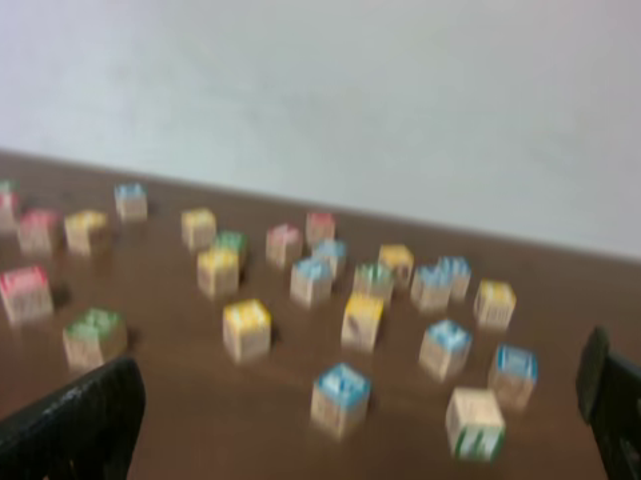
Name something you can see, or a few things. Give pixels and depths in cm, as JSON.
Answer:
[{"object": "pale wall", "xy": [470, 108], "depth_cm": 54.7}]

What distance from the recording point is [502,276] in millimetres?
511

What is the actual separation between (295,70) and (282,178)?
152 millimetres

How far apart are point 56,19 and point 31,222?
32.2 cm

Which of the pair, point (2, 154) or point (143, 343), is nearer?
point (143, 343)

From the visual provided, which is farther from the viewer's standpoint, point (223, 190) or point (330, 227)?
point (223, 190)

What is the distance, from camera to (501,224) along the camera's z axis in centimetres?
60.7

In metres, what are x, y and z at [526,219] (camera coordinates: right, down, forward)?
(0.296, -0.030, 0.596)

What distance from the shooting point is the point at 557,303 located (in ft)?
1.546

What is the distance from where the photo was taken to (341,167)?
617 millimetres

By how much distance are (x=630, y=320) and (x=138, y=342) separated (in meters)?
0.504

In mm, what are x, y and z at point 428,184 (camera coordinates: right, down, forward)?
(153, -78, 602)

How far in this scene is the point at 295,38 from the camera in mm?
555

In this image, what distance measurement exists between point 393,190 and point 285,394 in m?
0.368

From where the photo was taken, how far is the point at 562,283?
511 millimetres

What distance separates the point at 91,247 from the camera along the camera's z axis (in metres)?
0.475

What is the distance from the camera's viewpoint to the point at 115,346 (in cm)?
34.3

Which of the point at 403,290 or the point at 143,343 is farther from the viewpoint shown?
the point at 403,290
